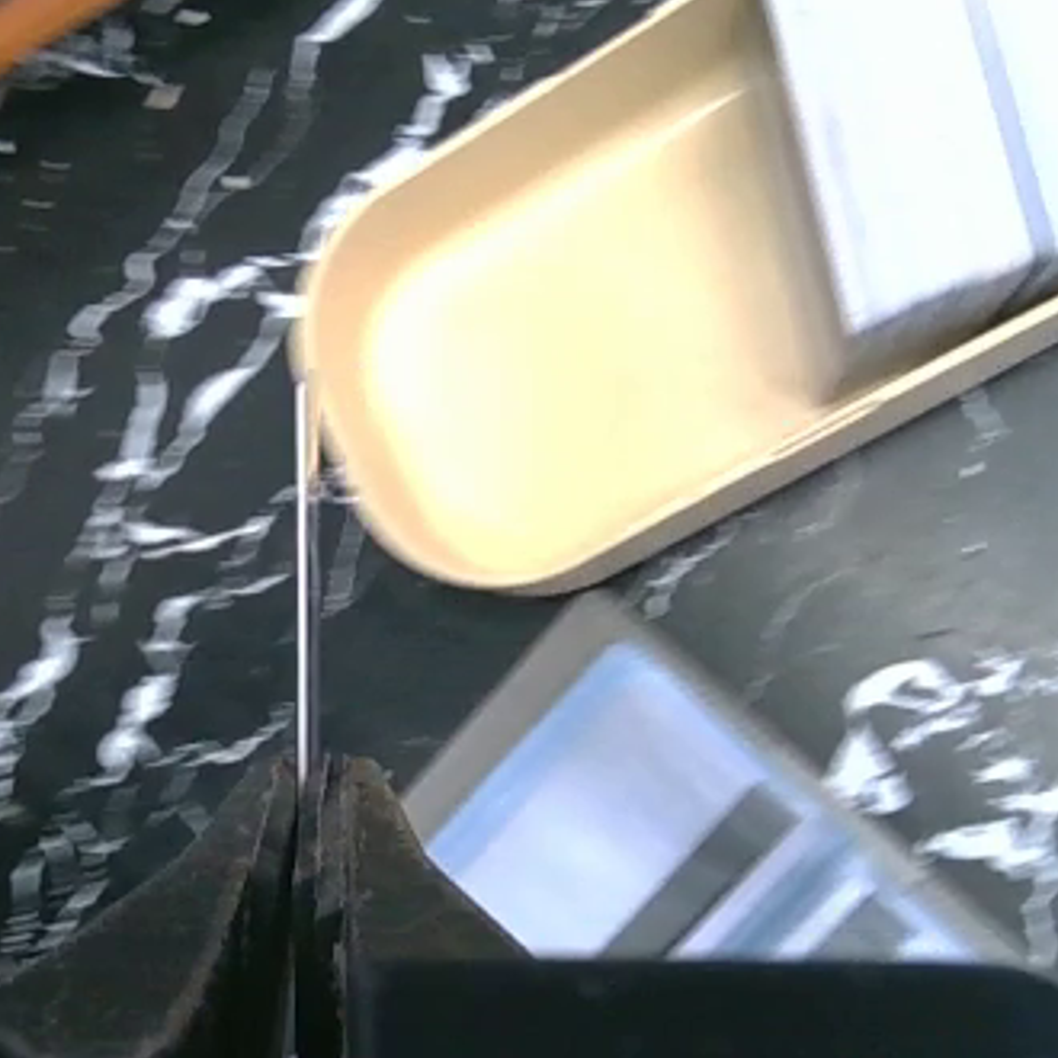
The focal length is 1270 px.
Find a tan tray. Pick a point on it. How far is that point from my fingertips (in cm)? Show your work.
Where the fingertips would meet: at (305, 779), depth ≈ 14.9 cm
Tan tray: at (569, 351), depth ≈ 31.4 cm
Forward = object depth - fingertip depth = 31.4 - 14.9 = 16.5 cm
Right of the fingertips ≈ 5.7 cm
Down from the fingertips ≈ -8.8 cm
Straight-line distance = sqrt(forward^2 + right^2 + down^2) = sqrt(16.5^2 + 5.7^2 + (-8.8)^2) = 19.5 cm
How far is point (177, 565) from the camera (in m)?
0.351
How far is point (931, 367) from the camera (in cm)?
24.9
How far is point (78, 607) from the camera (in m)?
0.361
